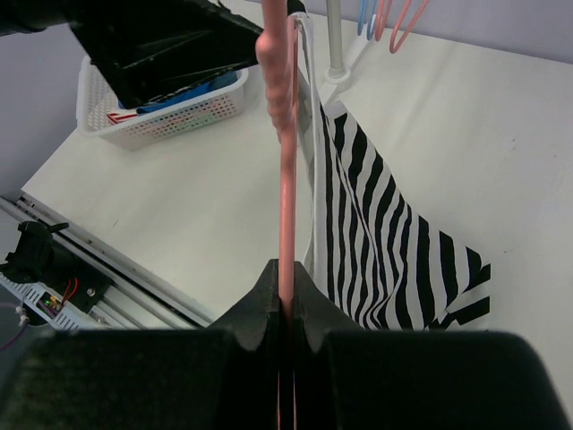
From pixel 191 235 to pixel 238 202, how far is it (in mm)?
104

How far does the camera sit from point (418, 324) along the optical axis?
0.502 m

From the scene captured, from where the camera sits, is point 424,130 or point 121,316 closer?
point 121,316

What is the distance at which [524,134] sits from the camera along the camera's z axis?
599mm

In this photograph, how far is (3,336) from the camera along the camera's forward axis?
2.040ft

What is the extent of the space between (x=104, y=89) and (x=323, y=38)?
50.3cm

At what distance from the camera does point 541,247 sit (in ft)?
1.693

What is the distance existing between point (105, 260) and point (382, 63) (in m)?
0.679

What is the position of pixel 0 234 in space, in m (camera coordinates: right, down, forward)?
(-0.439, 0.023, 0.525)

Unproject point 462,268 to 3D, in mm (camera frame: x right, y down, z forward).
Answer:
(259, 74, 523)

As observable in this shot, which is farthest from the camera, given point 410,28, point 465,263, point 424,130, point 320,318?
point 410,28

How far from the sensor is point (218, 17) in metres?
0.169

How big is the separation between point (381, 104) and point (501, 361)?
713 mm

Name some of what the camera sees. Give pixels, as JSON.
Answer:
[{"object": "pink wire", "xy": [288, 179]}]

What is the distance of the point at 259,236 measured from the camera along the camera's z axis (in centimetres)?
61.2

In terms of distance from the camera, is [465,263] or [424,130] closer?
[465,263]

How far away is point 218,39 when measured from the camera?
0.577 ft

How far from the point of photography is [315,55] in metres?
0.776
